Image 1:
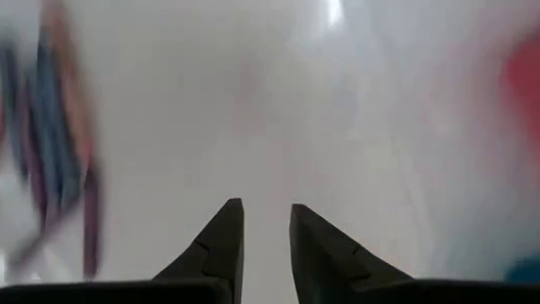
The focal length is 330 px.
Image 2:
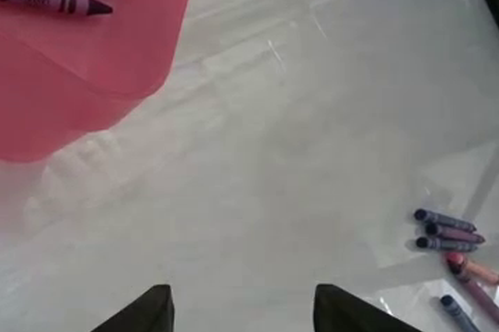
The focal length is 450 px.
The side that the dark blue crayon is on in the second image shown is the right.
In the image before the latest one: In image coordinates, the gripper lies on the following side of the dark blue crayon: right.
